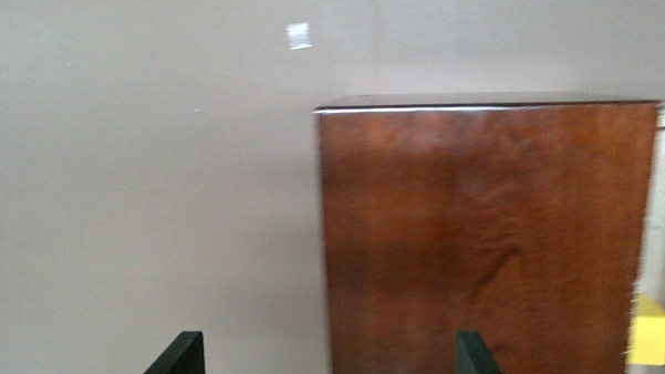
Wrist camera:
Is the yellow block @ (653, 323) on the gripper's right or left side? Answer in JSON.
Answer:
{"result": "right"}
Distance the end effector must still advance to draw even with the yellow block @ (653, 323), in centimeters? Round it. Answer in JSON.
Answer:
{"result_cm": 22}
